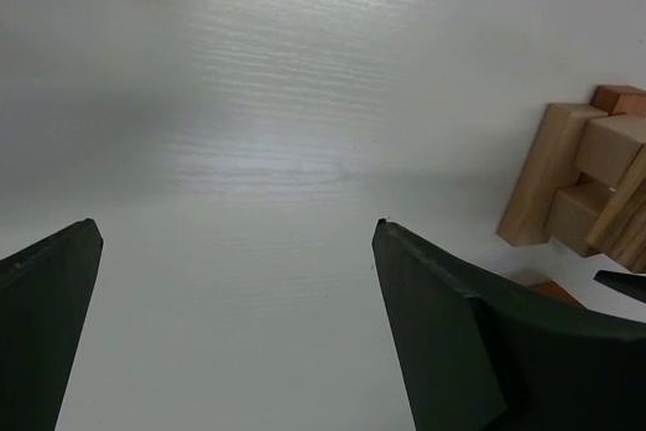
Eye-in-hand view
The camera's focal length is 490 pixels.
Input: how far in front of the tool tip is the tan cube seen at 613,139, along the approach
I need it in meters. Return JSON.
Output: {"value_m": 0.091}
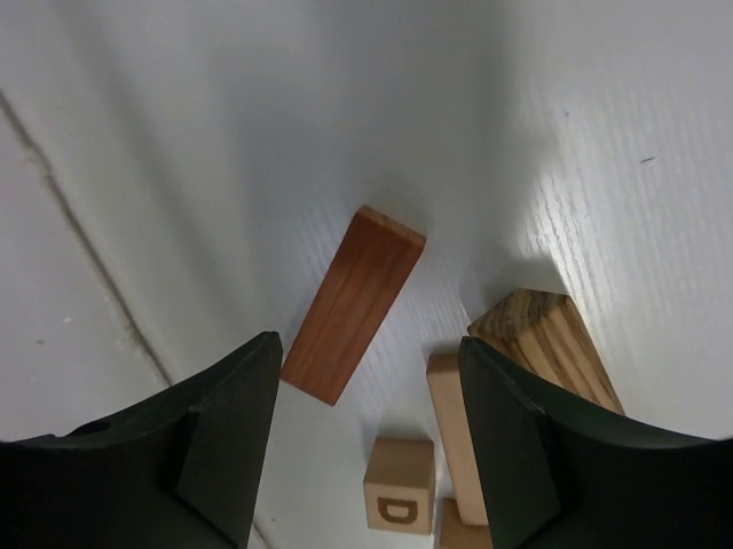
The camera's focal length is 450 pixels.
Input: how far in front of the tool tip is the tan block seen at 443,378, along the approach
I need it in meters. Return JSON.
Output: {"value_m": 0.011}
